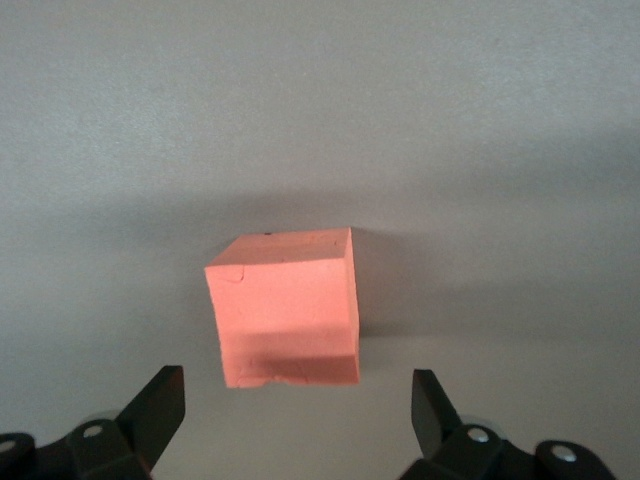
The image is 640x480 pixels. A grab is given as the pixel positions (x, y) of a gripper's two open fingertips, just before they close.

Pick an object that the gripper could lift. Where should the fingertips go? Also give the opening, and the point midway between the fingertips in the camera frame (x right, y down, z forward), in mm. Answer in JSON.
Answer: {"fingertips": [[213, 253], [378, 316]], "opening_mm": 87, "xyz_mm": [-14, 20, 191]}

